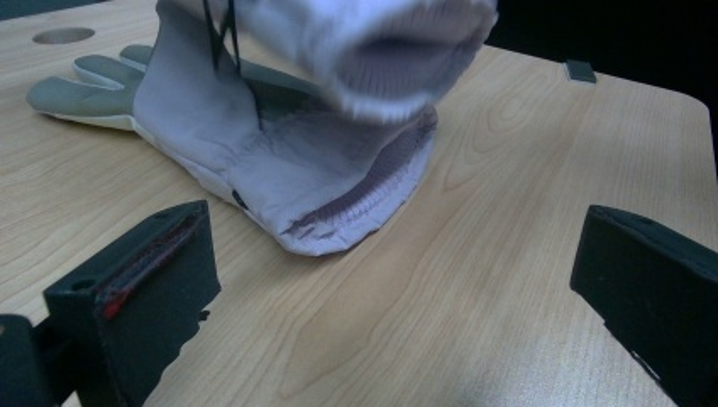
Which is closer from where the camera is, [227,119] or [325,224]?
[325,224]

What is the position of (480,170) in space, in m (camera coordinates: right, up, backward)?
(0.070, 0.019, -0.214)

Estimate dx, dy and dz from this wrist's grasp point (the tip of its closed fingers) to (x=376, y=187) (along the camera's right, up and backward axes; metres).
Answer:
(-0.001, 0.016, -0.069)

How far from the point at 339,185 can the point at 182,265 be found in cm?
9.7

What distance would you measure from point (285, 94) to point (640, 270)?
0.177 metres

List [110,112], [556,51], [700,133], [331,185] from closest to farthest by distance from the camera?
[331,185] < [110,112] < [700,133] < [556,51]

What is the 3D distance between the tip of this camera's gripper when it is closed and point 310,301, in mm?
52

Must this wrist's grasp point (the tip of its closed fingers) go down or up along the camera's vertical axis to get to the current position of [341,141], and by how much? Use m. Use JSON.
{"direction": "up", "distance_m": 0.036}

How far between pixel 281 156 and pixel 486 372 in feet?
0.393

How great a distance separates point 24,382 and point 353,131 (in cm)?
14.4

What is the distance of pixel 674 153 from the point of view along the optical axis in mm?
236

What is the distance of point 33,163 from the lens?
7.83 inches

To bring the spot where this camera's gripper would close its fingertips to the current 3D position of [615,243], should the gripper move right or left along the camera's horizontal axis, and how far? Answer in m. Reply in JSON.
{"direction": "right", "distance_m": 0.046}

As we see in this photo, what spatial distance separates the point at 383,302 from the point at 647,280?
0.295ft

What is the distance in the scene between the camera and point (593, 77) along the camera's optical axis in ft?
1.053

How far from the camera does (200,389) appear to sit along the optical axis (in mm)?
117

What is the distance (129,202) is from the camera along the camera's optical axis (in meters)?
0.180

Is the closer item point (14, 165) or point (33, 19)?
point (14, 165)

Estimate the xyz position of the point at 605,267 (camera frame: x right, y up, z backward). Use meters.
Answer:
(0.056, -0.014, -0.083)

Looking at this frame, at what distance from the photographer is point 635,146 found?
9.46 inches

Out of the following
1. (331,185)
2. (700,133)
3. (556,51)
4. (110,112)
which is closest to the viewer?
(331,185)

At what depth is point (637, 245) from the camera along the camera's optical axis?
74 millimetres

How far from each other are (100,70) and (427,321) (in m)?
0.259

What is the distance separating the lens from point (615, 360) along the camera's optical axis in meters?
0.131

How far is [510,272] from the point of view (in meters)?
0.159

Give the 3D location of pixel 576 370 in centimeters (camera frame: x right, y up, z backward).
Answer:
(7.6, -5.8, -12.8)
